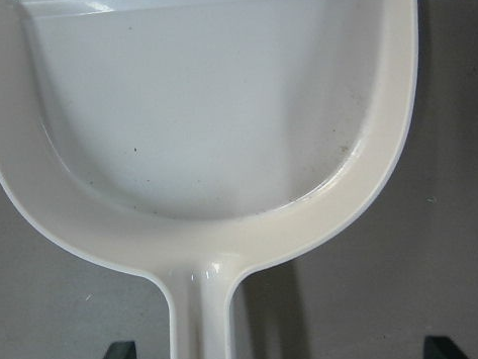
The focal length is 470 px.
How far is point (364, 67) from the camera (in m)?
0.263
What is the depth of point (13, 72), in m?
0.265
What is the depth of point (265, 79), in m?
0.267
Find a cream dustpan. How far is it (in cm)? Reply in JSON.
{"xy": [193, 119], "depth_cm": 27.1}
